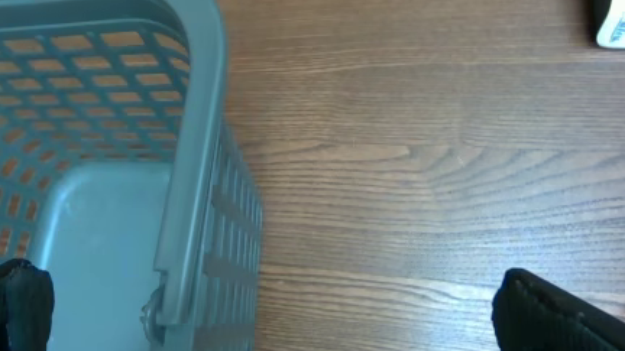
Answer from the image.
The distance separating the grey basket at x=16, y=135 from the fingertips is 39.5 centimeters.
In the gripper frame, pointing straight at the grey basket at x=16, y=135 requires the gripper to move down.
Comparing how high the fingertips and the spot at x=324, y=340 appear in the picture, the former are higher.
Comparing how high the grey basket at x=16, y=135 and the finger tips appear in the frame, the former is higher.
